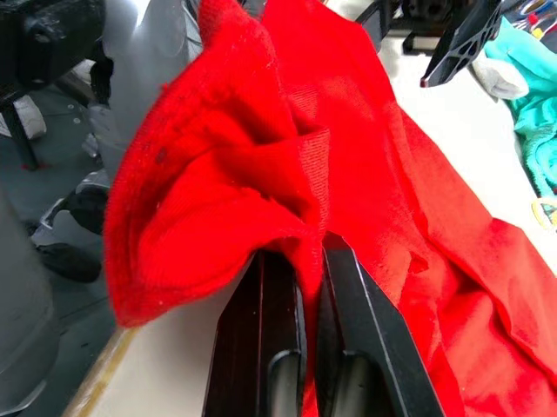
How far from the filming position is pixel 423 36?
0.230 m

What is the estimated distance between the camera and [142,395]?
8.5 cm

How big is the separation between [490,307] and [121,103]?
32.7cm

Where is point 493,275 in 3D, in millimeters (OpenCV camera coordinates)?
(115, 36, 178)

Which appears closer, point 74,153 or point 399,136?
point 399,136

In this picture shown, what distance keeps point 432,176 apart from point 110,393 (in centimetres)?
17.5

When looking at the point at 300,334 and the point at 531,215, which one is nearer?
the point at 300,334

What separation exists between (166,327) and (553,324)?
0.217 m

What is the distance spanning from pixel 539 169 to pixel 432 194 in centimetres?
29.0

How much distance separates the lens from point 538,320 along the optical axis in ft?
0.604

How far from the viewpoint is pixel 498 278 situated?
17.9 cm

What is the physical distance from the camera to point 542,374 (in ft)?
0.561

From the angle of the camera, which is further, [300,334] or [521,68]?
[521,68]

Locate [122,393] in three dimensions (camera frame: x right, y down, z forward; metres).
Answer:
(-0.039, 0.047, 0.085)

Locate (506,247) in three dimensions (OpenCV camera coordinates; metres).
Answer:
(0.135, 0.023, 0.198)

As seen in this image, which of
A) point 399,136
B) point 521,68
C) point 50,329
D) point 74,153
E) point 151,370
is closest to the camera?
point 151,370

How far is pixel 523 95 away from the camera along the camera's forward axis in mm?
392

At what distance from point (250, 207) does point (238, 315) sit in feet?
0.067

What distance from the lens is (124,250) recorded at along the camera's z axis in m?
0.065

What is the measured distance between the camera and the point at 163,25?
10.70 inches

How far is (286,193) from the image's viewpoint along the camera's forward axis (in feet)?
0.235

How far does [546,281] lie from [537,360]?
0.189ft

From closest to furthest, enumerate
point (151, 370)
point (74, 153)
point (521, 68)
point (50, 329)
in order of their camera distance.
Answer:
point (151, 370), point (50, 329), point (521, 68), point (74, 153)
